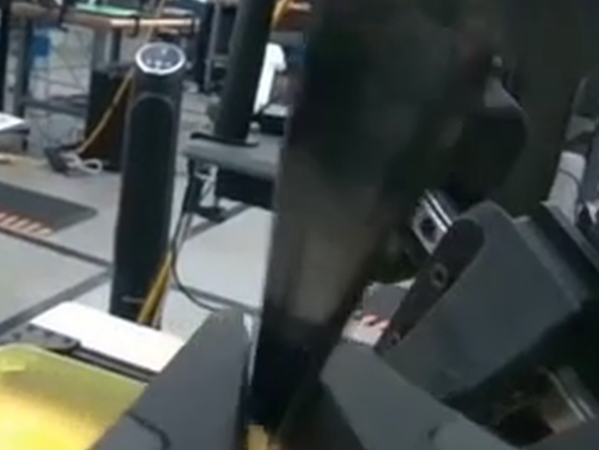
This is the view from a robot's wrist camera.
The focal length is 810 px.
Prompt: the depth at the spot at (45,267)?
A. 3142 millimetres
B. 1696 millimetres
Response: A.

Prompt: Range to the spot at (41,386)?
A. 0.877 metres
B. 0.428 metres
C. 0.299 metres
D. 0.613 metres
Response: D.

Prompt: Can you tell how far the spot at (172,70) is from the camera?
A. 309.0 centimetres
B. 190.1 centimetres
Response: B.

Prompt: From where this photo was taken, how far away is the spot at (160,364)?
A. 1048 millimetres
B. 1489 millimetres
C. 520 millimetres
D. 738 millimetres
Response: D.

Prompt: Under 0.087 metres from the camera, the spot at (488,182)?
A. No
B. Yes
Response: A.

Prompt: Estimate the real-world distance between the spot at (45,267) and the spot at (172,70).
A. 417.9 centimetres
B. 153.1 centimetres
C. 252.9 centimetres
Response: B.

